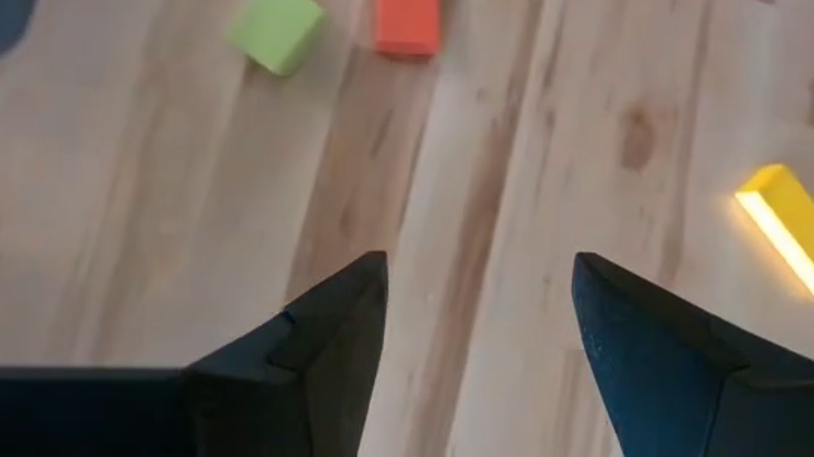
Moving the green block near (277, 24) away from the photo's centre by pushing: which side is the pusher on, left or right? -> right
Suppose the camera were aimed squarely at the green block near (277, 24). Which way, left or right, should it pan to center the yellow block near (774, 197)? -> right
